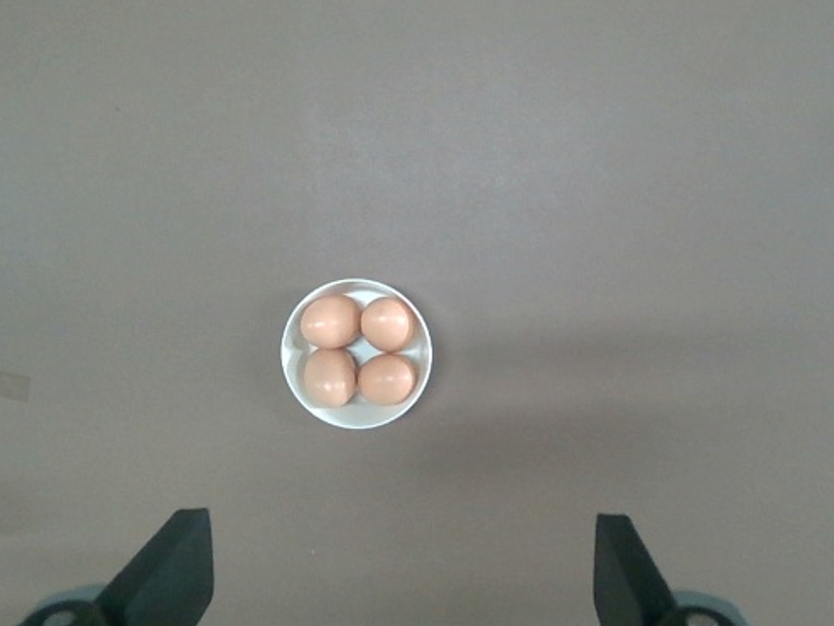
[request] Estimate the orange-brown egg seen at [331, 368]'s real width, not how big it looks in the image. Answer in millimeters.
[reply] Around 40 mm across.
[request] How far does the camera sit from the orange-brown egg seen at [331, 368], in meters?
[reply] The camera is 0.516 m from the orange-brown egg seen at [331, 368].
